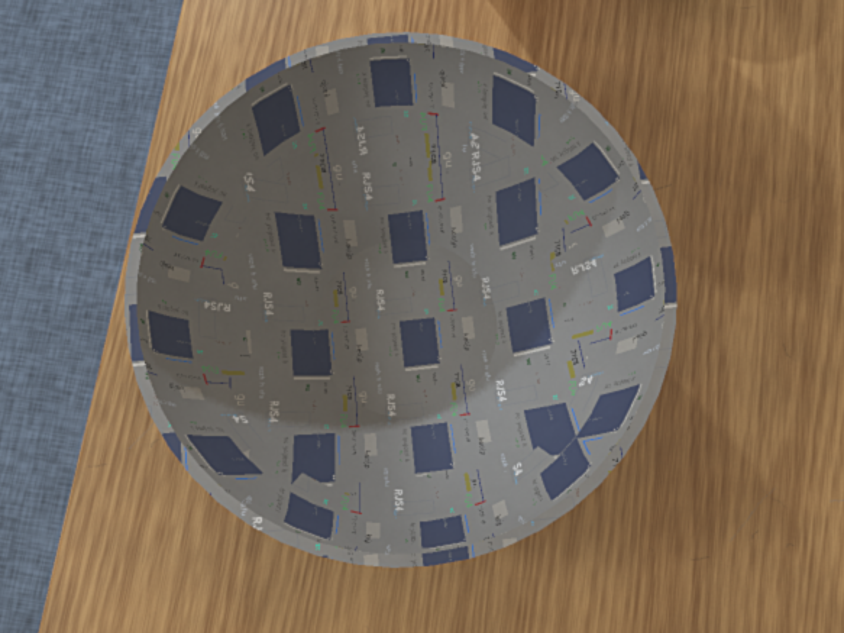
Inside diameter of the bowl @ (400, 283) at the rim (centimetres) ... 21.8 cm
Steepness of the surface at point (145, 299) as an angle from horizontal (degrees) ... 81 deg
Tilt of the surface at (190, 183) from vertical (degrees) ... 17 deg
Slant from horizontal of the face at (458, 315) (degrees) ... 0 deg
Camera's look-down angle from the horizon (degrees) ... 77 deg
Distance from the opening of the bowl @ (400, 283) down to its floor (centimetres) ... 8.3 cm
